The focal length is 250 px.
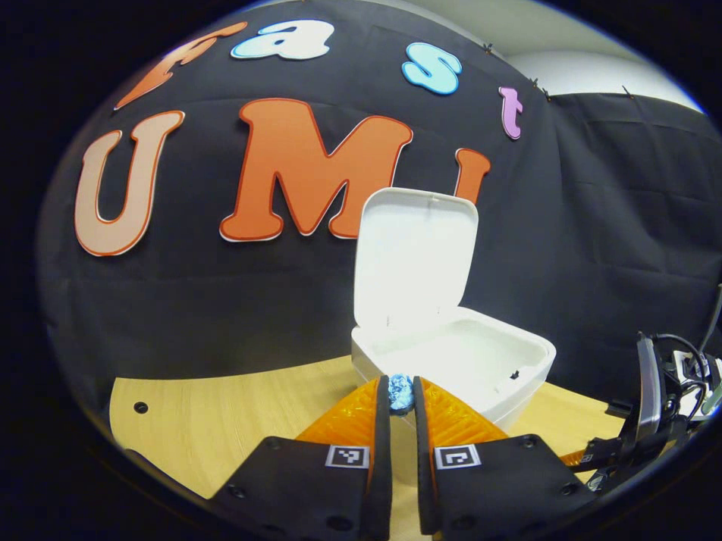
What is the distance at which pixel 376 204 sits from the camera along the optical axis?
0.230 meters

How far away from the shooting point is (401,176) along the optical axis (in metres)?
0.456

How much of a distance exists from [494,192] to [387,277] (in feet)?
1.839

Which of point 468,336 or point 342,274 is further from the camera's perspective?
point 342,274

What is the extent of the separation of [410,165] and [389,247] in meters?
0.306

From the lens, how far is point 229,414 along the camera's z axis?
1.135ft

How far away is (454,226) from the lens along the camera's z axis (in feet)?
0.916

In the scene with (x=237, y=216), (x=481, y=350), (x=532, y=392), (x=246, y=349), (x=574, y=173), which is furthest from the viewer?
(x=574, y=173)

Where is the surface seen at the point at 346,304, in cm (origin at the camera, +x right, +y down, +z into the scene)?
(-3.3, 8.1, 51.3)

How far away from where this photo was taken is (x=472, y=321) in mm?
303

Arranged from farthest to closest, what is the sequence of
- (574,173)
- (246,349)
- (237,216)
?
(574,173) > (246,349) > (237,216)

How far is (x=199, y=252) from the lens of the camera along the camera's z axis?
0.358 m

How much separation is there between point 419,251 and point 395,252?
3.2cm

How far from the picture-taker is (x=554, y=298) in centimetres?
63.2

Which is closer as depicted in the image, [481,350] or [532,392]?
[532,392]

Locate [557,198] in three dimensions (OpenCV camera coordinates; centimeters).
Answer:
(67.1, -29.7, 60.9)

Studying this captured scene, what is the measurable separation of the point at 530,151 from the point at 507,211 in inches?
12.14

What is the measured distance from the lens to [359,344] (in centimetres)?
24.1

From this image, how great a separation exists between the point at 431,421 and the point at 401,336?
201 mm

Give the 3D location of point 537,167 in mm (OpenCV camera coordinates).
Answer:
(612, -433, 627)

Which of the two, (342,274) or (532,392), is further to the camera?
(342,274)

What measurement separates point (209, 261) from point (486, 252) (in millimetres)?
701

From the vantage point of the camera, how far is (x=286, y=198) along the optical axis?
386 millimetres
